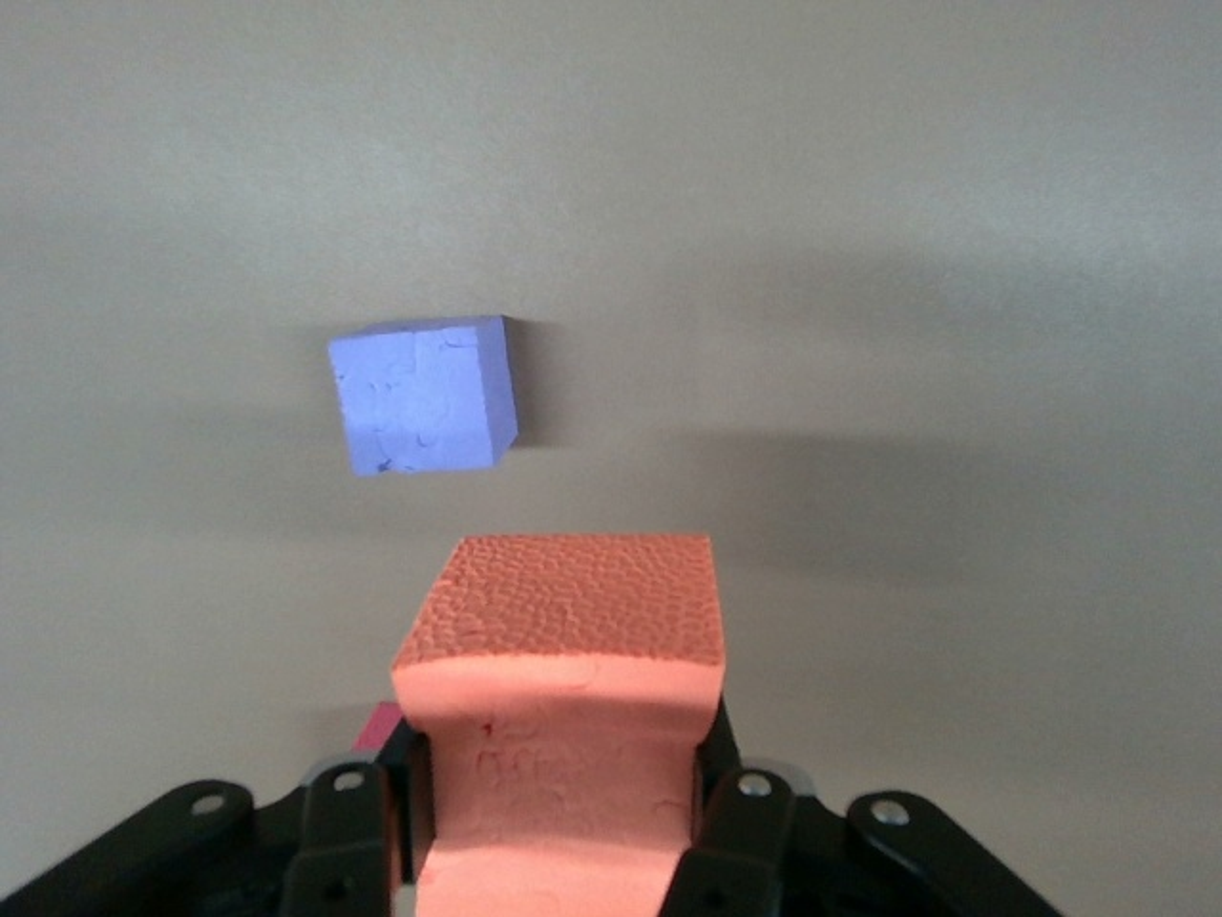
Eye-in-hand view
### If the purple-blue cube at [426, 390] and the orange block at [558, 669] were towed in a line straight toward the camera, would the purple-blue cube at [426, 390] be in front?
Options: no | yes
no

### Suppose the image is a map with north at the bottom. Is the purple-blue cube at [426, 390] north of the orange block at [558, 669]?
Options: no | yes
no

### Pushing it away from the image centre, which direction does the purple-blue cube at [426, 390] go: left or right?
Options: right | left
left

### Suppose scene points in front of the lens get negative z values. Which object's z is the maximum of the two, the orange block at [558, 669] or the purple-blue cube at [426, 390]?
Options: the purple-blue cube | the orange block
the orange block

